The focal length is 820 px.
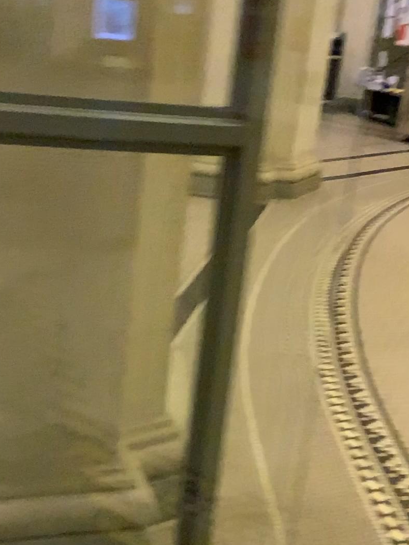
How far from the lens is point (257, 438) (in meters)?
2.76

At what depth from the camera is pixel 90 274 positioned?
1.86 meters

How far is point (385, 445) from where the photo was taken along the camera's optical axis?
278cm

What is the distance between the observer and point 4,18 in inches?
64.0

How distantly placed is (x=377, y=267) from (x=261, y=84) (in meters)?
3.46

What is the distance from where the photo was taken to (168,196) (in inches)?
81.4

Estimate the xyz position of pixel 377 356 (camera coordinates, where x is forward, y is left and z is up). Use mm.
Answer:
(3521, -738, -358)

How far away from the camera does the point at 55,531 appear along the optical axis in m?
1.96

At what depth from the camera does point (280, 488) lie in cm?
247

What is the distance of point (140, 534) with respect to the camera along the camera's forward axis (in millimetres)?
2040

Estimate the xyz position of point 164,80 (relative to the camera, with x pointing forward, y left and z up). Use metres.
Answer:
(1.83, 0.09, 0.43)

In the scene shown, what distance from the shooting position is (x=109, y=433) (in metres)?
1.99

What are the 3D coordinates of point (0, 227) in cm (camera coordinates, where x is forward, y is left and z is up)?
(176, 44, 9)

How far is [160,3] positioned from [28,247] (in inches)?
23.3
